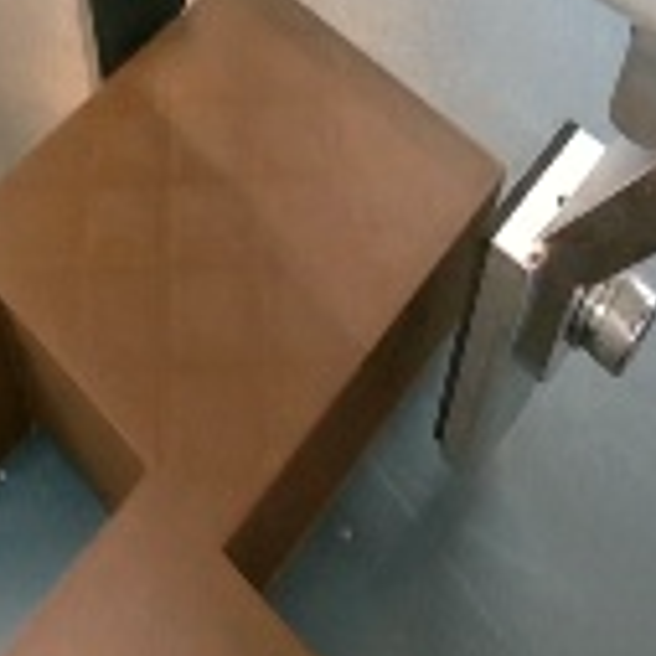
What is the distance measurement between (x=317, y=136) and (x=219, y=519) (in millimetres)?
55

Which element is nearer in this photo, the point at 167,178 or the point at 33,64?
the point at 167,178

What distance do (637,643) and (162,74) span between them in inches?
4.29

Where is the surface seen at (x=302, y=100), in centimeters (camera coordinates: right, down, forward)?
(-0.5, -2.9, 14.1)

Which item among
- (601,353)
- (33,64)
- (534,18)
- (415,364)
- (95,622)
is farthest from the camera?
(534,18)

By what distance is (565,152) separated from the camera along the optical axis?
12.0 centimetres

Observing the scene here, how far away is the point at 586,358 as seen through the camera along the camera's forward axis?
161 millimetres

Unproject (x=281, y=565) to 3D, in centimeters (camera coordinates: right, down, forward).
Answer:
(-0.8, 3.0, 13.4)

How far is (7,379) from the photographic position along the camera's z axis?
130mm

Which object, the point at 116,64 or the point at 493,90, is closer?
the point at 116,64

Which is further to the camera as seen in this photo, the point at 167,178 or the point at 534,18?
the point at 534,18

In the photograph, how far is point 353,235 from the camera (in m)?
0.13

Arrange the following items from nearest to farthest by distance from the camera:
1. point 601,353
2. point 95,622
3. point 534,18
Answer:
point 95,622
point 601,353
point 534,18

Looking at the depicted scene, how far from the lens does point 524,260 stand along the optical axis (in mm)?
113

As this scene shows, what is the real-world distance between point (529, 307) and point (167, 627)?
0.06 meters

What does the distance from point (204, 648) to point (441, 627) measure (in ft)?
0.17

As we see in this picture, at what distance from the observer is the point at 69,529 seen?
135mm

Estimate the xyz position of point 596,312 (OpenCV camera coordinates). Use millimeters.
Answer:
(39, -1, 122)

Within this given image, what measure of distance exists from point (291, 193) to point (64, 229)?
0.04 metres

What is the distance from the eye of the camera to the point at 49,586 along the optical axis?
13.0cm

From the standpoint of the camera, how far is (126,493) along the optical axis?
122 millimetres

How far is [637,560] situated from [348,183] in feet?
0.23

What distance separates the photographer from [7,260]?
4.76 inches
